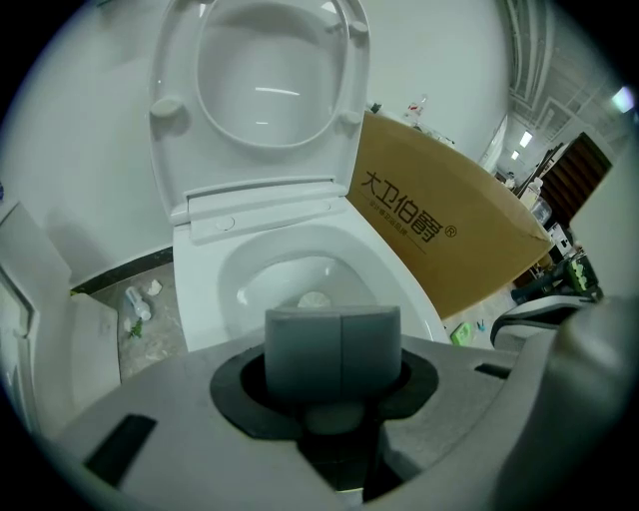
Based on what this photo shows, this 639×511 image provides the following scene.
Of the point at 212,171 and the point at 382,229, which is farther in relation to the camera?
the point at 382,229

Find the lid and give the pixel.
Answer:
(262, 75)

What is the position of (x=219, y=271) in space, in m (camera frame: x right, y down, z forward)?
(-0.140, 0.025, 0.185)

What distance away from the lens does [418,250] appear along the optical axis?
1.500ft

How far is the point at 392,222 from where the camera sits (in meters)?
0.511

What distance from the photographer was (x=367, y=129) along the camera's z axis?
1.514 ft

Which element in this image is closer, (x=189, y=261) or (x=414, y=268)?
(x=189, y=261)

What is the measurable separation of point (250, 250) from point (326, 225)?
15.3cm

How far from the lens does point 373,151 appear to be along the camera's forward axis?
0.477m

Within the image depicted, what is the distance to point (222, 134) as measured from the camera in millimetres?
153

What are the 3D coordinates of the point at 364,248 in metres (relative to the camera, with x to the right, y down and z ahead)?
(0.086, -0.012, 0.288)

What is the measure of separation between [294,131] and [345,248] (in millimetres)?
263

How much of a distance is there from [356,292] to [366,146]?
0.536m

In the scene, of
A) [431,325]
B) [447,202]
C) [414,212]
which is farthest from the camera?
[414,212]

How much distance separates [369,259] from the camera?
0.286 m

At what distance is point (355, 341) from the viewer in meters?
0.063

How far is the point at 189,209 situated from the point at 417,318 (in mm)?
408

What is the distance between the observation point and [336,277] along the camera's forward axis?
14.76 inches
